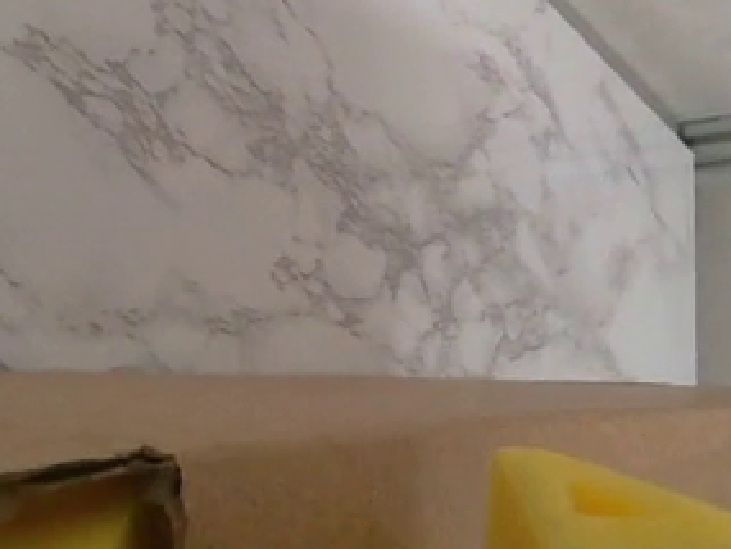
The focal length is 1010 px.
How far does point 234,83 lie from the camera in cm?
32.1

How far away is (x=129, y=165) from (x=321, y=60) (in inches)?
4.19

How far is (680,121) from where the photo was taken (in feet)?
2.479

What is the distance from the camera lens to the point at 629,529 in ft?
0.249

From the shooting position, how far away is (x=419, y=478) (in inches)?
4.28

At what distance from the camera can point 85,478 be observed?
0.267 feet

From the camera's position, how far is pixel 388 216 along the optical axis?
15.45 inches

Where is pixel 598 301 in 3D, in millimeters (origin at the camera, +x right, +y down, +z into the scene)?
(128, 14, 563)

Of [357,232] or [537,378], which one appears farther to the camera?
[537,378]

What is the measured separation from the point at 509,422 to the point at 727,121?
0.687 metres

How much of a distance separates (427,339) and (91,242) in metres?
0.175

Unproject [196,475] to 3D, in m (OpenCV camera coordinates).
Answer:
(-0.014, 0.016, 0.084)

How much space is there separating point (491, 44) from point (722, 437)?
1.051 ft

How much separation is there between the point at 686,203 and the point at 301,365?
17.51 inches

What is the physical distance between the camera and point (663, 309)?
25.49 inches

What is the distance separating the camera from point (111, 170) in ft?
0.909

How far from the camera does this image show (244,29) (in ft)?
1.075

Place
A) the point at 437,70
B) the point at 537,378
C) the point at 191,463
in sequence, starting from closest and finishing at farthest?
the point at 191,463 < the point at 437,70 < the point at 537,378

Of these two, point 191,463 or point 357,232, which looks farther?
point 357,232

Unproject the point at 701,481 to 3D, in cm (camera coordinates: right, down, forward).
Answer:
(5.7, 3.5, 17.6)

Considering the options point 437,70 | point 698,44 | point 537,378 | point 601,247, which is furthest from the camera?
point 698,44

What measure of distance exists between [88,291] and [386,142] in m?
0.160

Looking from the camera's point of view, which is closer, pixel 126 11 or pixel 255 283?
pixel 126 11
